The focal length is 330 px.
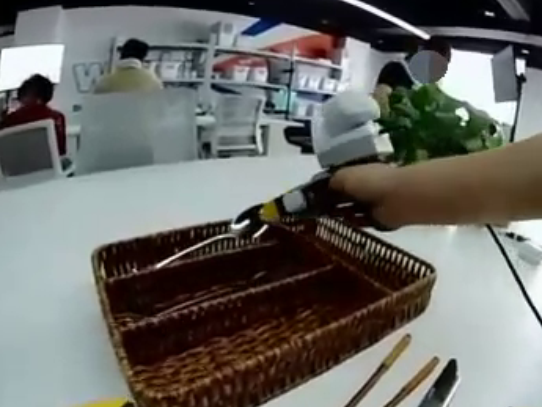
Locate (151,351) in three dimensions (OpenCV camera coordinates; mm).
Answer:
(-107, 121, 252)

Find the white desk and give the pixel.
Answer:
(5, 311)

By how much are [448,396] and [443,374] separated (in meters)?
0.03

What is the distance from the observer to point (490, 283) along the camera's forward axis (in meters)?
0.42

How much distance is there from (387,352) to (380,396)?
0.06 metres

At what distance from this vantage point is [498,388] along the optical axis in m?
0.22

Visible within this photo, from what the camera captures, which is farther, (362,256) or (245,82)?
(245,82)

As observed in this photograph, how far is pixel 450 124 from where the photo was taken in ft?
2.06

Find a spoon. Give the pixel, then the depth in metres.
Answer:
(198, 245), 0.425 metres

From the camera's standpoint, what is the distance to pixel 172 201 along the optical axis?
26.69 inches

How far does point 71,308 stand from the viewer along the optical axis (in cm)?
31.9

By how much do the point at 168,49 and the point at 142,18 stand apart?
2.080 feet

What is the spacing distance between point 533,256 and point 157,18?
15.581ft

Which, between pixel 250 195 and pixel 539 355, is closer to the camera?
pixel 539 355

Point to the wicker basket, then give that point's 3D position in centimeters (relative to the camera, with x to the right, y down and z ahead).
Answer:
(274, 337), at (0.1, 12.5, 29.6)

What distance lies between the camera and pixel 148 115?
3.685ft

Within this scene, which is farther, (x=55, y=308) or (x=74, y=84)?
(x=74, y=84)

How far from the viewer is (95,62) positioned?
3.66 m

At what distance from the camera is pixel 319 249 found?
1.289 feet

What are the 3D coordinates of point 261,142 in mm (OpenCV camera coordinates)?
(-93, -550, 2957)
